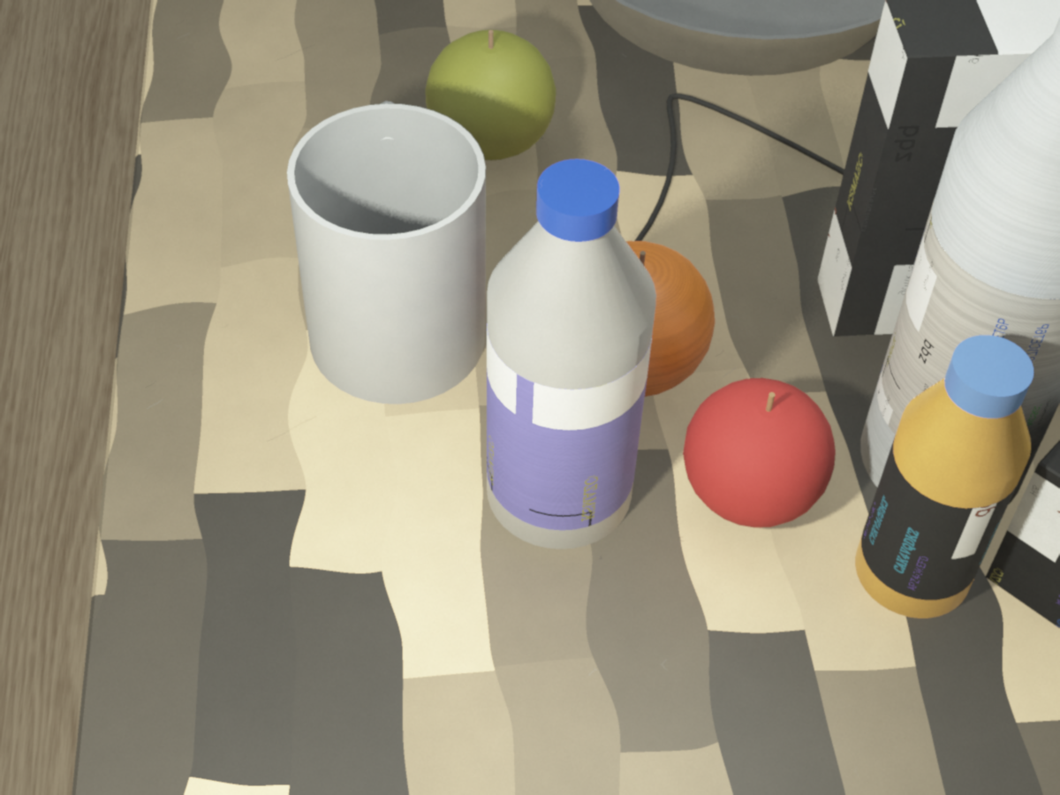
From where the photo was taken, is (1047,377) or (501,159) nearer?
(1047,377)

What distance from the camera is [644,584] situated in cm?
68.2

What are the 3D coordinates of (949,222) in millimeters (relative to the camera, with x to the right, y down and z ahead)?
(160, -67, 596)

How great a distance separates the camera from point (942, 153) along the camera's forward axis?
0.683 metres

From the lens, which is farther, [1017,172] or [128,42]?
[128,42]

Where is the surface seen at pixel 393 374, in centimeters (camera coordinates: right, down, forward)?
(-6.3, -1.0, 72.5)

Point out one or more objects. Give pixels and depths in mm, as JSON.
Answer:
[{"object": "bottle", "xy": [948, 480], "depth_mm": 600}]

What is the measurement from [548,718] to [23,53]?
5.239 ft

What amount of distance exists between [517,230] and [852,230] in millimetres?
180

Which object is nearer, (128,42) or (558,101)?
(558,101)

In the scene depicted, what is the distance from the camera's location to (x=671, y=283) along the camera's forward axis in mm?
705

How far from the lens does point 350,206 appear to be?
747 mm

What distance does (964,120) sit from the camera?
0.593m

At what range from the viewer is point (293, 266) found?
79.7 cm

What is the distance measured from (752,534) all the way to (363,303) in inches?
7.95

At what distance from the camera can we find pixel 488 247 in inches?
31.84

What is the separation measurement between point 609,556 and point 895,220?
0.202 metres

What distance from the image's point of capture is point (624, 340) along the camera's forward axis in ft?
1.951
